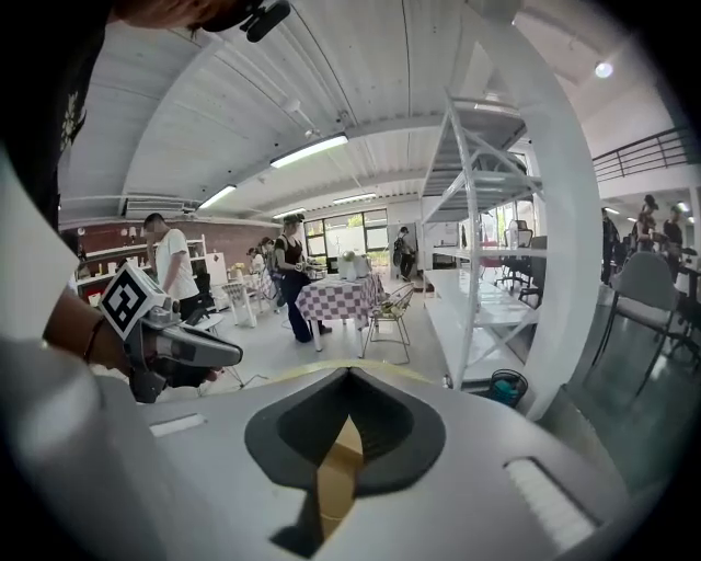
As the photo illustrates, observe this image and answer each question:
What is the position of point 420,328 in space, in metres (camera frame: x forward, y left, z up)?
(2.028, -0.911, -0.565)

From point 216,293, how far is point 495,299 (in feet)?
16.593

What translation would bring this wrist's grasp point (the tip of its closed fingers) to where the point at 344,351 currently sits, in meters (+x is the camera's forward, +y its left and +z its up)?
(1.686, 0.059, -0.697)

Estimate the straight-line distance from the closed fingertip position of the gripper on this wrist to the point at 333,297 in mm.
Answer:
1442

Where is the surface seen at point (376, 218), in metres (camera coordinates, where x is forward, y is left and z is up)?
(4.590, -0.756, 1.942)

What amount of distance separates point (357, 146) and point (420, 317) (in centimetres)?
301.6

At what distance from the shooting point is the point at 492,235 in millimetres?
4489

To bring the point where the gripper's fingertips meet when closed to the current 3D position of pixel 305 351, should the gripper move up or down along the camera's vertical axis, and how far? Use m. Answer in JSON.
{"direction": "down", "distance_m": 0.737}

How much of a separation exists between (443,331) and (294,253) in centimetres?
183.7

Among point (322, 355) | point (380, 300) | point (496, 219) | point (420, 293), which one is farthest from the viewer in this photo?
point (496, 219)

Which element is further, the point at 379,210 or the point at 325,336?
the point at 379,210

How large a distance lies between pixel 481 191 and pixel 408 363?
153.2 centimetres

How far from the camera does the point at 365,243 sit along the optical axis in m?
4.605

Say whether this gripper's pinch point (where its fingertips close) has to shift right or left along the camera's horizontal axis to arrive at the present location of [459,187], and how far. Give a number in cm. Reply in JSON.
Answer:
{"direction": "right", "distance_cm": 64.9}

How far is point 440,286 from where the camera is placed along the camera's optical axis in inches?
66.45

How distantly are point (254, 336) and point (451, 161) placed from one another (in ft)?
10.739

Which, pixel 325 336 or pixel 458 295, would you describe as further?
pixel 325 336

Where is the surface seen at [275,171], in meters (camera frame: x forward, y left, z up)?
(2.743, 1.492, 2.266)

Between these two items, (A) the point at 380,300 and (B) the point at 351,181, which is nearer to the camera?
(A) the point at 380,300

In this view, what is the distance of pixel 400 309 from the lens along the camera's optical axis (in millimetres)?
1340

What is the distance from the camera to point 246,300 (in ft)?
8.092

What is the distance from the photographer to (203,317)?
1171 millimetres

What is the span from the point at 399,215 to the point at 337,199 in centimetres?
187.2

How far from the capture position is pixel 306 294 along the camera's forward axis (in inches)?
64.78

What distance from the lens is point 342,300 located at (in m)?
1.513

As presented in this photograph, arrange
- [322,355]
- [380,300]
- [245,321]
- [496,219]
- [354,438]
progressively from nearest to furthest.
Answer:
[354,438], [322,355], [380,300], [245,321], [496,219]

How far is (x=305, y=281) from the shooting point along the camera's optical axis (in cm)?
187.9
